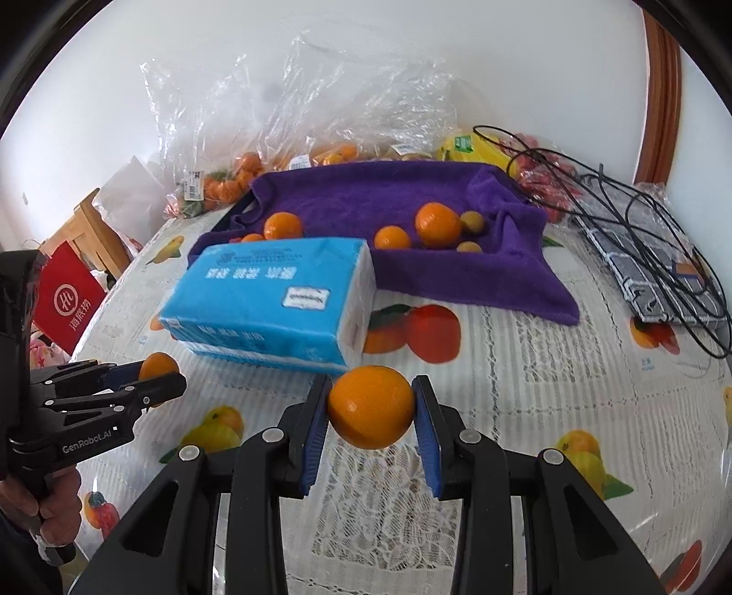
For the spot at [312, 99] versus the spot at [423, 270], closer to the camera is the spot at [423, 270].
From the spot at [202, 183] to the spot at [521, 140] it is 51 cm.
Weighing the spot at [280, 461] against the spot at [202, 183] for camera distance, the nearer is the spot at [280, 461].
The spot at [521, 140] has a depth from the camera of 34 cm.
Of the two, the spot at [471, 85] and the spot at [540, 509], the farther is the spot at [471, 85].
